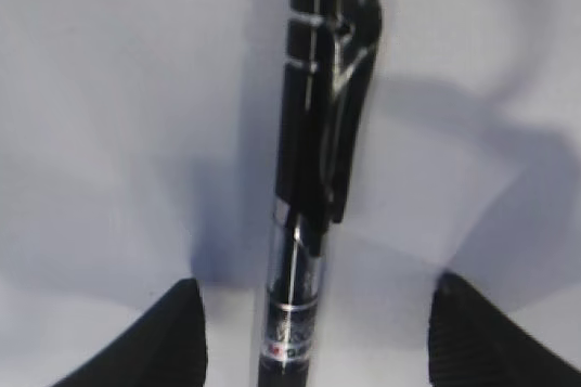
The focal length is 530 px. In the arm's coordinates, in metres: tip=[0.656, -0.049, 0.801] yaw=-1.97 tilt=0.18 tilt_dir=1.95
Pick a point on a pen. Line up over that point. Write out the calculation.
Pen: at (335, 25)
Going straight down, the gripper lands at: (314, 293)
Gap right in the picture ≈ 0.003 m
Gap up in the picture ≈ 0.062 m
Picture right, in the arm's axes = (cos(yaw), sin(yaw)) = (cos(-1.97), sin(-1.97)) = (-0.389, -0.921)
Picture up, in the arm's axes = (-sin(yaw), cos(yaw)) = (0.921, -0.389)
Move = gap right * picture right + gap up * picture up = 0.003 * (-0.389, -0.921) + 0.062 * (0.921, -0.389) = (0.056, -0.027) m
Goal = tip + move = (0.656, -0.049) + (0.056, -0.027) = (0.712, -0.076) m
Length of the move = sqrt(0.056^2 + (-0.027)^2) = 0.062 m
Already lined up (within 0.02 m)? 0.062 >= 0.02, so no
